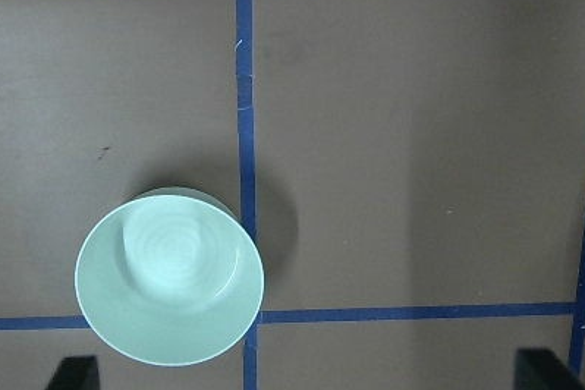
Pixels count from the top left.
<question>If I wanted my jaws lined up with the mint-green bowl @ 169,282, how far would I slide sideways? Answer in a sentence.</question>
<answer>Lining my fingers up with the mint-green bowl @ 169,282 takes a sideways move of 7 cm left.</answer>
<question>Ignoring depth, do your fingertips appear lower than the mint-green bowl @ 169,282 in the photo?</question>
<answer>Yes.</answer>
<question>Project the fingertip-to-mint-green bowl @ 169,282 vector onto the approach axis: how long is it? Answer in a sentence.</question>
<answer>The approach depth from the fingertips to the mint-green bowl @ 169,282 is about 31 cm.</answer>
